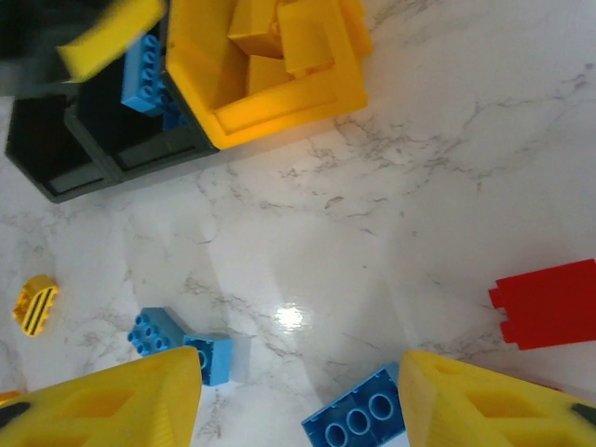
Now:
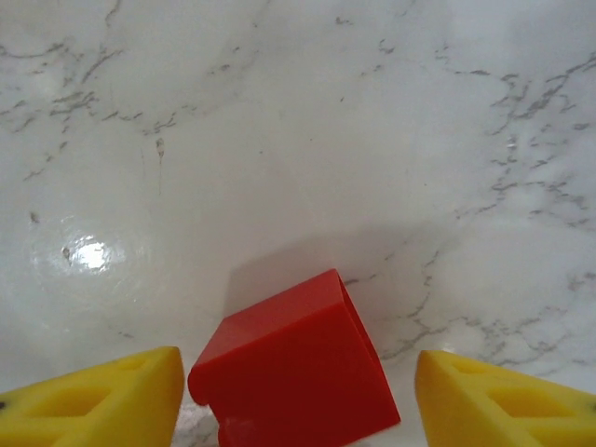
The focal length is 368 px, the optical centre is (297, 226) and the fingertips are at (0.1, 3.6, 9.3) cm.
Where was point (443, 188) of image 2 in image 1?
out of view
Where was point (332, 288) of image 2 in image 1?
[591, 268]
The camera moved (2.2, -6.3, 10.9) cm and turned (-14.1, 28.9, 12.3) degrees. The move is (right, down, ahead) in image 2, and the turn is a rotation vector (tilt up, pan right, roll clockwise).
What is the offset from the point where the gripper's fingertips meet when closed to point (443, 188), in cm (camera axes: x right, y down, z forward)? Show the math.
In image 1: out of view, so can't triangulate
Depth by eye ≈ 10.6 cm
Right of the camera = (x − centre x) × depth / focal length = (443 − 297) × 10.6 / 368 = 4.2 cm
Down from the camera = (y − centre y) × depth / focal length = (188 − 226) × 10.6 / 368 = -1.1 cm
From the fingertips = (right, down, depth) − fingertips = (4.2, -1.1, 10.6) − (0.1, 3.6, 9.3) = (4.1, -4.7, 1.3) cm
Between the fingers? no
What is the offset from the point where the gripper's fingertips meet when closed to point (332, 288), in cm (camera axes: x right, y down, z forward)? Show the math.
In image 1: (591, 268)
Lens distortion: small
Corrected for the turn = (591, 268) rotated by (14.1, -28.9, -12.3) degrees = (356, 143)
Disparity in y = 143 − 288 = -145 px
Pixels from centre = 143 − 226 = -83 px
Depth = (focal length × move down − pixels from centre × move ahead) / disparity = (368 × (-6.3) − (-83) × 10.9) / (-145) = (-2318.4 − (-904.7)) / (-145) = -1413.7 / (-145) = 9.7 cm
Right of the camera = (x − centre x) × depth / focal length = (332 − 297) × 9.7 / 368 = 0.9 cm
Down from the camera = (y − centre y) × depth / focal length = (288 − 226) × 9.7 / 368 = 1.6 cm
From the fingertips = (right, down, depth) − fingertips = (0.9, 1.6, 9.7) − (0.1, 3.6, 9.3) = (0.8, -2.0, 0.4) cm
Between the fingers? maybe
